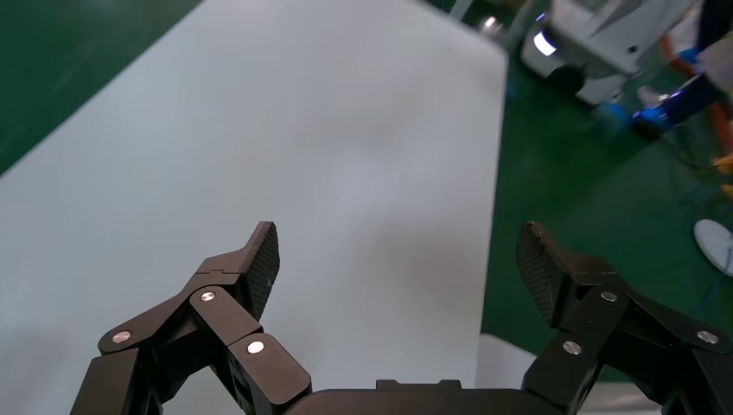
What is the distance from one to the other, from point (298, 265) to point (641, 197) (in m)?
2.026

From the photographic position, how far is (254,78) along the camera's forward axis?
514 millimetres

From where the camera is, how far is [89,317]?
1.073 feet

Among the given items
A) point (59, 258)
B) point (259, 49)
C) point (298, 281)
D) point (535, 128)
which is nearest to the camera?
point (59, 258)

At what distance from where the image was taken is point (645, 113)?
6.728 feet

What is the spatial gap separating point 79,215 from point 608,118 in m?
2.400

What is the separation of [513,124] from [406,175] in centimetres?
129.0

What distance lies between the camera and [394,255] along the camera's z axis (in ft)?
1.646

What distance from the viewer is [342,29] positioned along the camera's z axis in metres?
0.645

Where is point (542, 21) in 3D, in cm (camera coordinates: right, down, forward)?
(88.0, -96.1, 187.7)

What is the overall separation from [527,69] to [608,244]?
95.1 centimetres

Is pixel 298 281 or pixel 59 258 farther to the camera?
pixel 298 281

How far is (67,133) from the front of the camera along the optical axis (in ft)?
1.232

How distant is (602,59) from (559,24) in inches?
10.57

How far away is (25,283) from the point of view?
31.5cm

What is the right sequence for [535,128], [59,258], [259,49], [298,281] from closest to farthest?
[59,258]
[298,281]
[259,49]
[535,128]

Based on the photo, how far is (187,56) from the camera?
0.479 meters

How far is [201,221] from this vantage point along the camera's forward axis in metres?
0.401

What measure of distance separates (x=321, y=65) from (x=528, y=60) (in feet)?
5.650

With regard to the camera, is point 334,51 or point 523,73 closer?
point 334,51

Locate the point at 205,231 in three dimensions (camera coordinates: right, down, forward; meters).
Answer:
(-0.172, 0.020, 0.399)

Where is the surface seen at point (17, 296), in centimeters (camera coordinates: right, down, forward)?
(-29.1, 7.1, 31.0)
